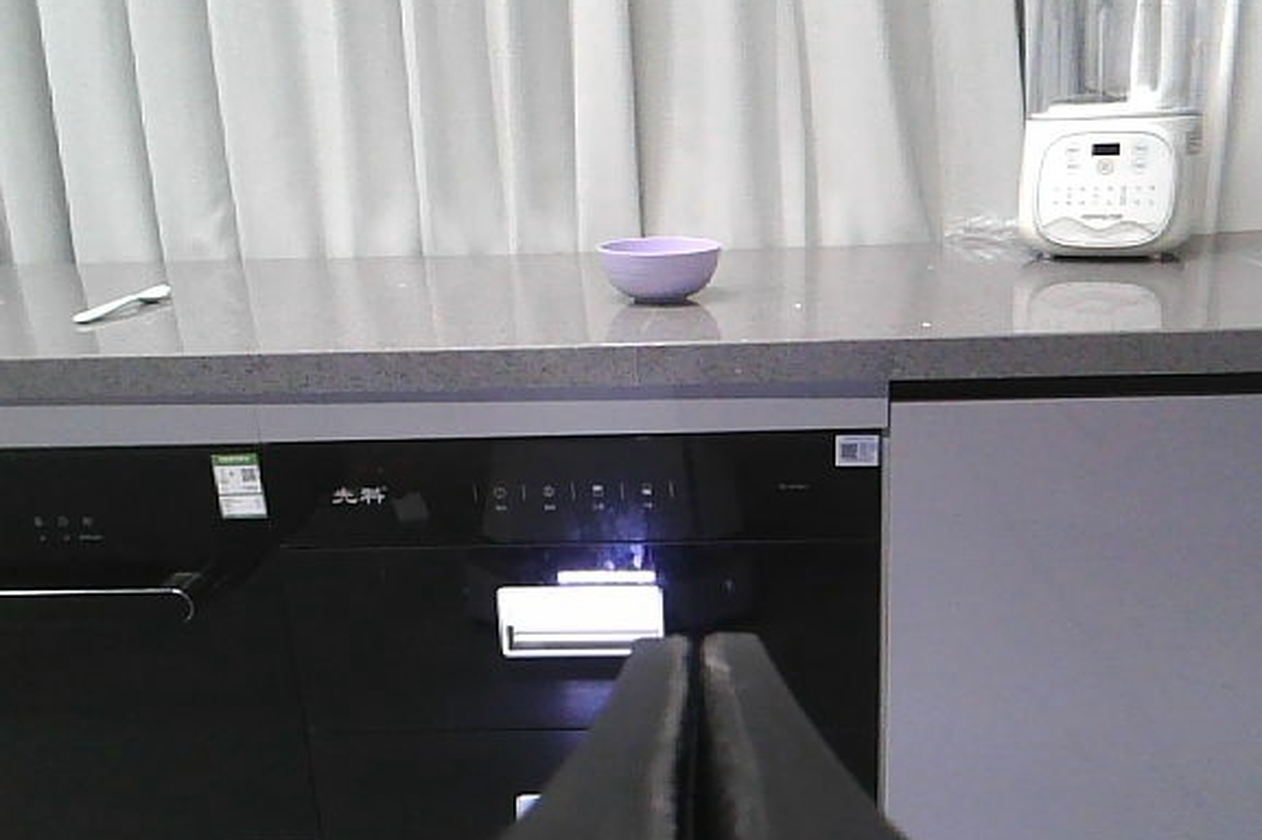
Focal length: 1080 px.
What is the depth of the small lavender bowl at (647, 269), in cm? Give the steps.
Real size ≈ 11.4 cm
Edge pixels: (604, 269), (714, 269)
Size in the image = 714 - 604 = 110 px
Depth = focal length × real size / size in the image = 1080 × 11.4 / 110 = 111.9 cm
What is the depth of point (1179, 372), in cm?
94.8
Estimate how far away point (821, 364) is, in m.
0.96
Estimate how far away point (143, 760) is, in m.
1.15
